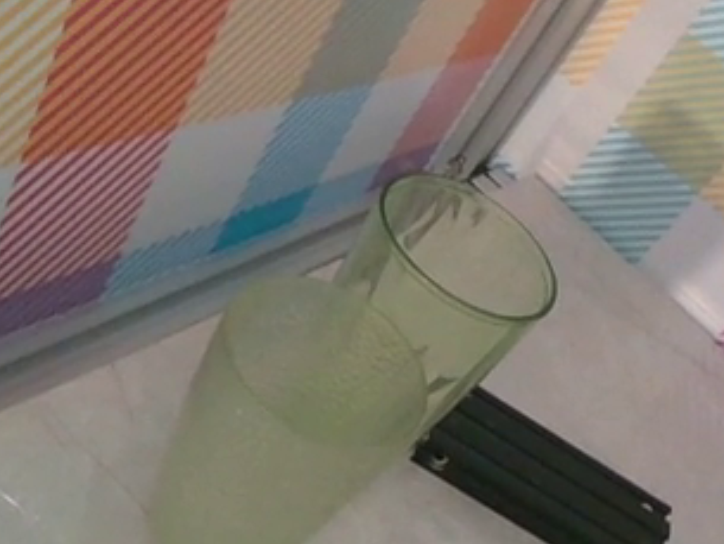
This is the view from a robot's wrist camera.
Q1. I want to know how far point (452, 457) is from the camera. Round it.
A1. Approx. 47 cm

